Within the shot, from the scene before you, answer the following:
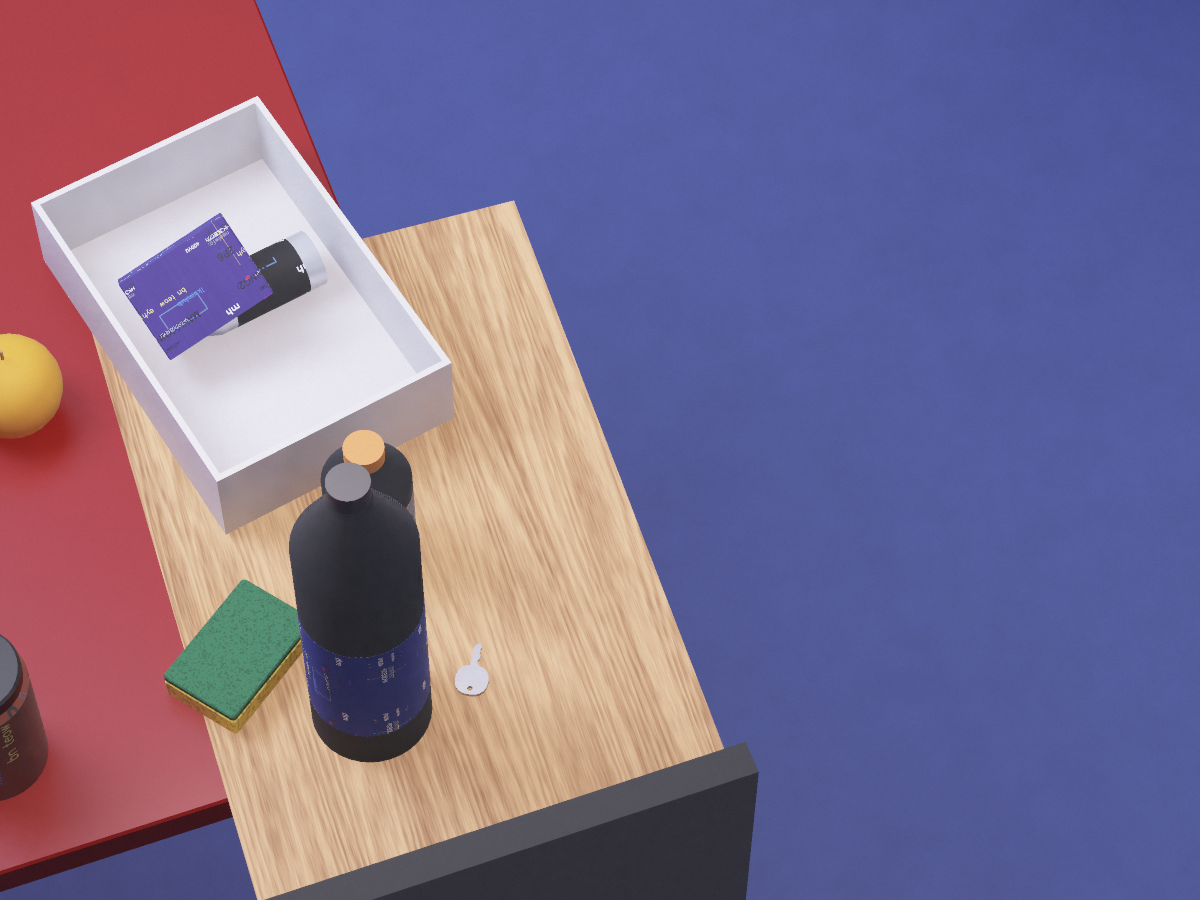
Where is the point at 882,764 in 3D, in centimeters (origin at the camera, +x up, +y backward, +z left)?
(-31.7, -337.9, -28.5)

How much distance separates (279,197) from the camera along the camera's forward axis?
2690 millimetres

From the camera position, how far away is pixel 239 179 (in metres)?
2.699

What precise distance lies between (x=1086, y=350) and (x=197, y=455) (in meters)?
1.441

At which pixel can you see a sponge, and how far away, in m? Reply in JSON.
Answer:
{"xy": [237, 657], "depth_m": 2.436}

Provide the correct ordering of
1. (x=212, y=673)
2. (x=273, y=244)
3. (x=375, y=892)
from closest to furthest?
(x=375, y=892) → (x=212, y=673) → (x=273, y=244)

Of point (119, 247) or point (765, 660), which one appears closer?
point (119, 247)

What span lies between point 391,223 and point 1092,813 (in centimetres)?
102.7

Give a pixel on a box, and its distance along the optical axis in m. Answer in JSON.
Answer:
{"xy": [195, 286], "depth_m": 2.547}

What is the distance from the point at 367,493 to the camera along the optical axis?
85.82 inches

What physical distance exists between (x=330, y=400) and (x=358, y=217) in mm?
1181

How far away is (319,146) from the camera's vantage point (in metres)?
3.797

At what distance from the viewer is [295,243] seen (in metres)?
2.609

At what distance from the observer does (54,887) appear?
3.300m

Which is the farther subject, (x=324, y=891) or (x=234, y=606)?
(x=234, y=606)

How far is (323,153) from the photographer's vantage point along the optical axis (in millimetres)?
3792

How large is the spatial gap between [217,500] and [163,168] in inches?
12.20

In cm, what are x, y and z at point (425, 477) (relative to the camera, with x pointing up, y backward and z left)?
(-2.1, -255.1, 13.3)

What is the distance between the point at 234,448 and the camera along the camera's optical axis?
2.561 meters
